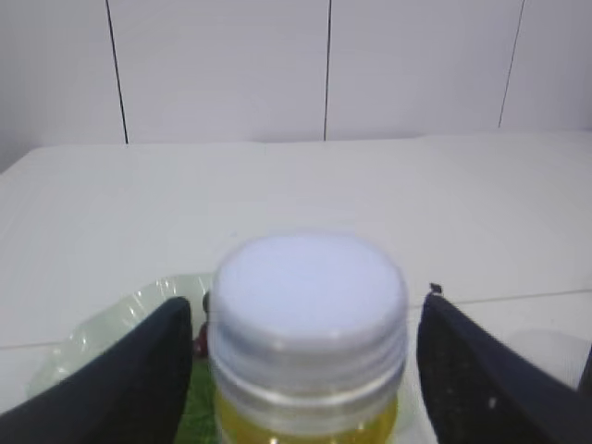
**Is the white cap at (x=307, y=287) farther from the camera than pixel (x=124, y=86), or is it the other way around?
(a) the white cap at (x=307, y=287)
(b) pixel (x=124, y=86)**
(b)

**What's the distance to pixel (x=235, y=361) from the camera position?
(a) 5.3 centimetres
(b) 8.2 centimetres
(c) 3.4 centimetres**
(b)

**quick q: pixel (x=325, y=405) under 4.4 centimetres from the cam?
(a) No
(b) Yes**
(a)

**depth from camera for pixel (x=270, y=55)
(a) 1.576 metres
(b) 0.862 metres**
(b)

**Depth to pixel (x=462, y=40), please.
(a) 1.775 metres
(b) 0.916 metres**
(b)

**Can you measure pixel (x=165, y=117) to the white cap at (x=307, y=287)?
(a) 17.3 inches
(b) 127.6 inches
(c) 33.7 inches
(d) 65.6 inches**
(c)

